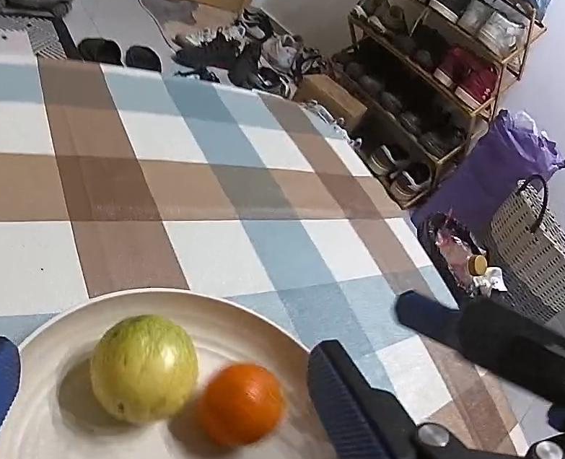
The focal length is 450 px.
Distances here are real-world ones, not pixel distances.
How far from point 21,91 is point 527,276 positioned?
129.9 cm

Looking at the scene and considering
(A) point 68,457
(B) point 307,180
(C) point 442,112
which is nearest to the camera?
(A) point 68,457

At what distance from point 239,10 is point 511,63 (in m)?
1.907

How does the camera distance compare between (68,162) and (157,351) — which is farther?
(68,162)

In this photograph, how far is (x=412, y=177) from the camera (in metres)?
1.871

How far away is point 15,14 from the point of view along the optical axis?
138.7 centimetres

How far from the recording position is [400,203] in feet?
6.066

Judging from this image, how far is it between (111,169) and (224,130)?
0.167 m

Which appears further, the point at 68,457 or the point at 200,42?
the point at 200,42

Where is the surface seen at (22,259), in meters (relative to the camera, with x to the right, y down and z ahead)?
(-0.161, 0.020, 0.243)

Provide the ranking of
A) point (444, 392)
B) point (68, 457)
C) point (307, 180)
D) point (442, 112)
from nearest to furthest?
point (68, 457) → point (444, 392) → point (307, 180) → point (442, 112)

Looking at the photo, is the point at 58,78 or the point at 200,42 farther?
the point at 200,42

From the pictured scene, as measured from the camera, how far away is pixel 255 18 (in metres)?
2.531

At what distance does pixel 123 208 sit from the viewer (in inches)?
12.71

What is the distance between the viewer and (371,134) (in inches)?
76.71

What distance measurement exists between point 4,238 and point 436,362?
15.33 inches

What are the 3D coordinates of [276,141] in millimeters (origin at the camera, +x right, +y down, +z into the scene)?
(-6, -103, 524)

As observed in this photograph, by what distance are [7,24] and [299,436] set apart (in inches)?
69.48

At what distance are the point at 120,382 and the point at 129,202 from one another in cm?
17.7

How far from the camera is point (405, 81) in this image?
1906mm

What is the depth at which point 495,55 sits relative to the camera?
1.488 metres

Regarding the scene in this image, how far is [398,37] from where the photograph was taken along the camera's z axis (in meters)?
1.782

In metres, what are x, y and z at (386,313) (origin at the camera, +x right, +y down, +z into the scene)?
(0.102, 0.078, 0.413)
